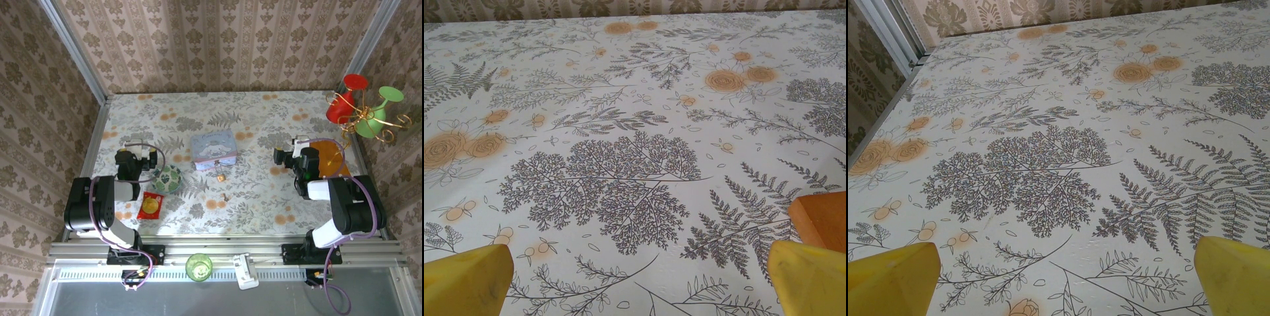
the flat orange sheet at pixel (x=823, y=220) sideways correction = Right 11.1 centimeters
